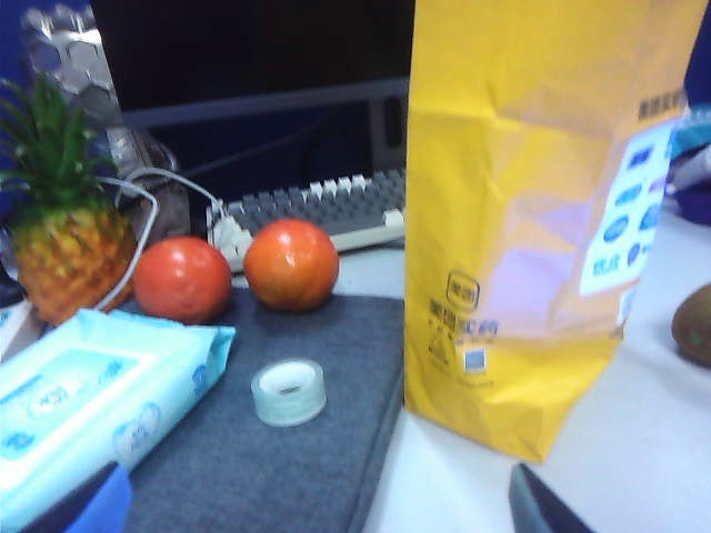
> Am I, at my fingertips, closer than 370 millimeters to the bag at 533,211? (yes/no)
Yes.
